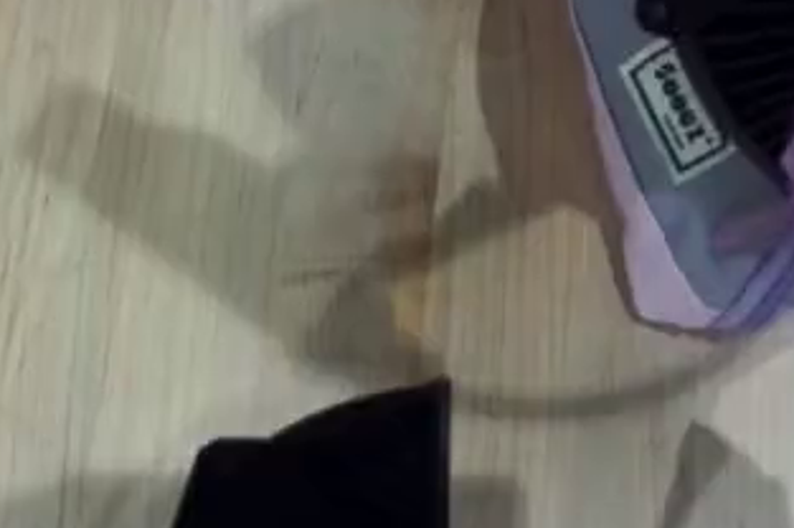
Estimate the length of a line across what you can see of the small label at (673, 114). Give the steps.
Physical size ≈ 4.0 cm
Endpoints: (637, 53), (706, 169)
Size in pixels = √((706 - 637)² + (169 - 53)²) = 135 px
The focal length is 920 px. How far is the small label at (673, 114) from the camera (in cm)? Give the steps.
Depth = focal length · physical size / size in pixels = 920 · 4.0 / 135 = 27.3 cm
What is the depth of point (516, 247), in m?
0.300
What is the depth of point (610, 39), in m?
0.277
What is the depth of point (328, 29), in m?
0.305
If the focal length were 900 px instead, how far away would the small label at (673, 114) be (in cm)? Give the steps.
Depth = focal length · physical size / size in pixels = 900 · 4.0 / 135 = 26.7 cm
